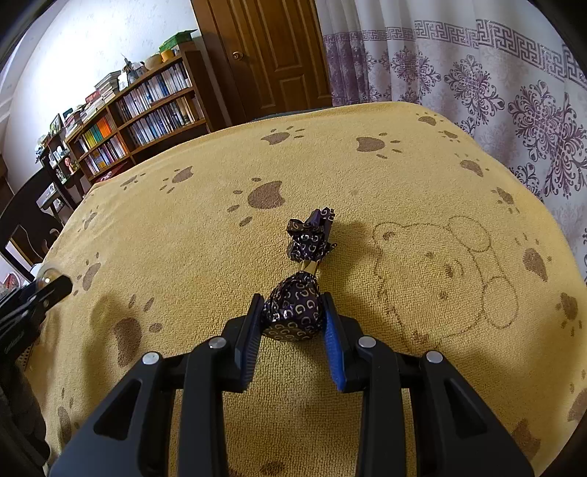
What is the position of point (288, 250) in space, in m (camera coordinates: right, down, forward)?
(-0.002, 0.005, 0.143)

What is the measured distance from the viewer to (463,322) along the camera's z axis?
0.098 m

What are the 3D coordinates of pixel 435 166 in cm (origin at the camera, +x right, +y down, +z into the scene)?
(15.1, -7.9, 19.3)

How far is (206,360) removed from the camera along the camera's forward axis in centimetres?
6.7

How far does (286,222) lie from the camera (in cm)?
18.1

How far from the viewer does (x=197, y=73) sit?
43.53 inches

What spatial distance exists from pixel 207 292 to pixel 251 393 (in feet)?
0.259

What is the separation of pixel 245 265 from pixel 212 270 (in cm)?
2.7

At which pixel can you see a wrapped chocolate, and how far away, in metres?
(294,312), 0.102 metres

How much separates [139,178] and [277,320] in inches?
16.18

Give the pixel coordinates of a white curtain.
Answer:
[495, 73]

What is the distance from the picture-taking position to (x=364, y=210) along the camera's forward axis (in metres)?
0.173

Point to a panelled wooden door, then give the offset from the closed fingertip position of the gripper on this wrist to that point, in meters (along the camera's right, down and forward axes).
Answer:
[272,55], offset (-0.136, -1.295, 1.010)

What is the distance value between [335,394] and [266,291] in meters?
0.078

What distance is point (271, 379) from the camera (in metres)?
0.105

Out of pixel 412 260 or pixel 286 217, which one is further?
pixel 286 217

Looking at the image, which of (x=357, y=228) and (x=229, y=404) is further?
(x=357, y=228)

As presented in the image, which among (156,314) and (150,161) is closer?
(156,314)

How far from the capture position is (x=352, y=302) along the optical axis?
0.126 m

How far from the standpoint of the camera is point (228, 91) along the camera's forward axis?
1.341m
